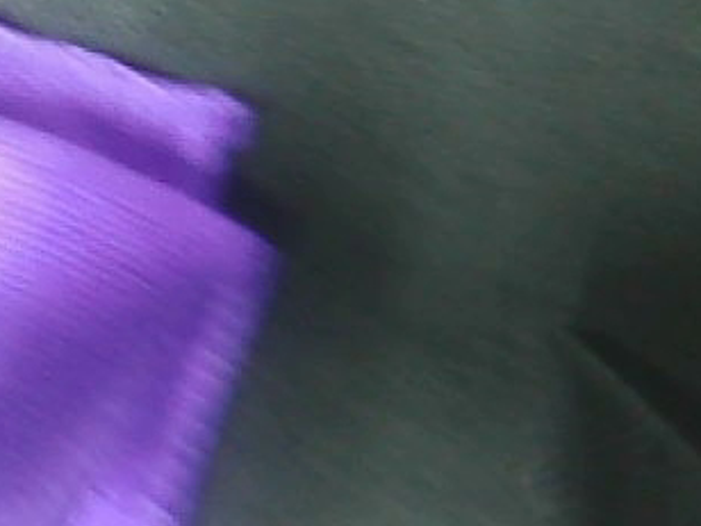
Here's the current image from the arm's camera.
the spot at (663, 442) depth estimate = 10 cm.
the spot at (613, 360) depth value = 11 cm.
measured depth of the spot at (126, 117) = 14 cm.
